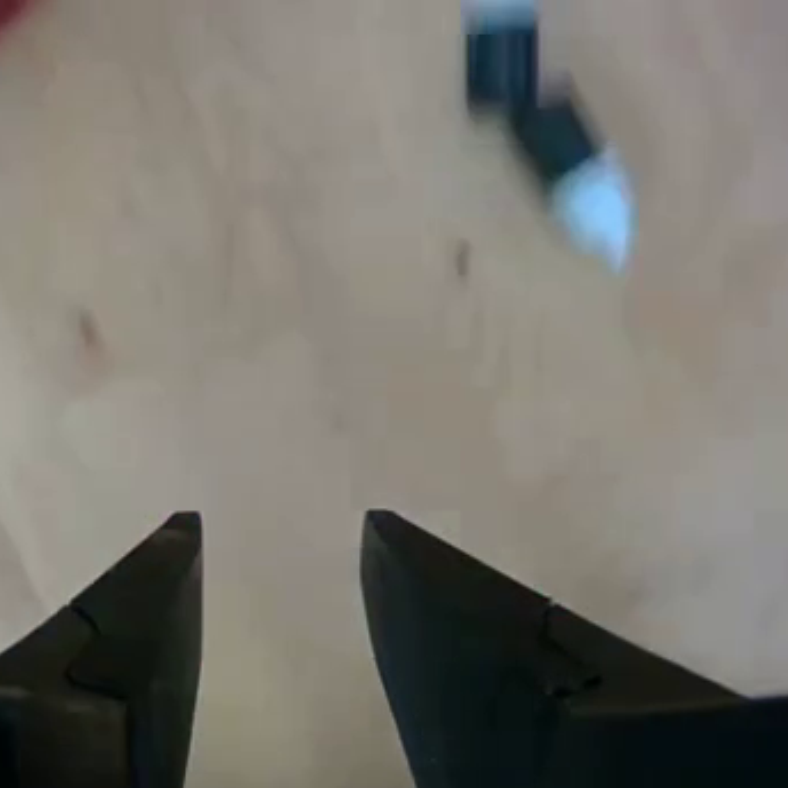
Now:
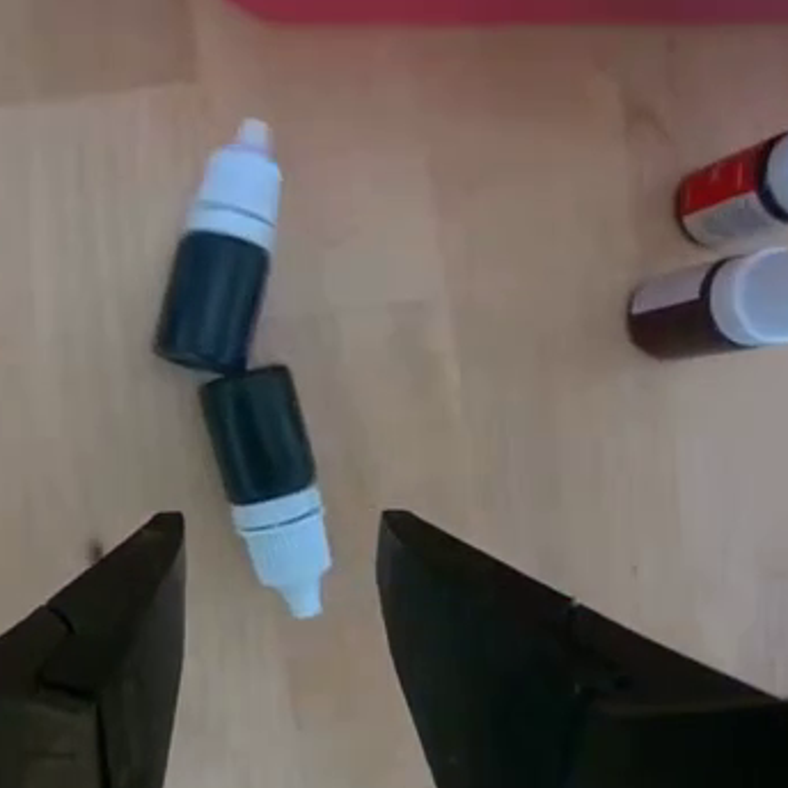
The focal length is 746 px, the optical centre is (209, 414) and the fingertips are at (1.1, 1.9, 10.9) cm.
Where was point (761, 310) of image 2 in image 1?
out of view
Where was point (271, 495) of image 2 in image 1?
[563, 172]
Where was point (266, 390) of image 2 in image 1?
[555, 119]
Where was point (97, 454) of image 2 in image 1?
[445, 191]
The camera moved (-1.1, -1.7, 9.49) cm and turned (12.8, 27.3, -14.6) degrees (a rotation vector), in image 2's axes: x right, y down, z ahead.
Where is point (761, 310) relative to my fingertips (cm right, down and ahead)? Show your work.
Same point in image 1: out of view, so can't triangulate
Depth by eye ≈ 13.2 cm
Right of the camera = (x - centre x) × depth / focal length = (761 - 209) × 13.2 / 746 = 9.8 cm
Down from the camera = (y - centre y) × depth / focal length = (310 - 414) × 13.2 / 746 = -1.8 cm
Offset = (right, down, depth) - fingertips = (9.8, -1.8, 13.2) - (1.1, 1.9, 10.9) = (8.7, -3.7, 2.3) cm
Between the fingers? no
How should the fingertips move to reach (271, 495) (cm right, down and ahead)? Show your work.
Same point in image 1: (563, 172)
Lens distortion: small
Without the rotation = (563, 172) rotated by (-12.8, -27.3, 14.6) degrees = (203, 404)
Shift in y = 404 - 495 = -91 px
Pixels from centre = 404 - 414 = -10 px
Depth = (focal length × move down - pixels from centre × move ahead) / shift = (746 × (-1.7) - (-10) × 9.49) / (-91) = (-1268.2 - (-94.9)) / (-91) = -1173.3 / (-91) = 12.9 cm
Right of the camera = (x - centre x) × depth / focal length = (271 - 209) × 12.9 / 746 = 1.1 cm
Down from the camera = (y - centre y) × depth / focal length = (495 - 414) × 12.9 / 746 = 1.4 cm
Offset = (right, down, depth) - fingertips = (1.1, 1.4, 12.9) - (1.1, 1.9, 10.9) = (0.0, -0.5, 2.0) cm
Between the fingers? no
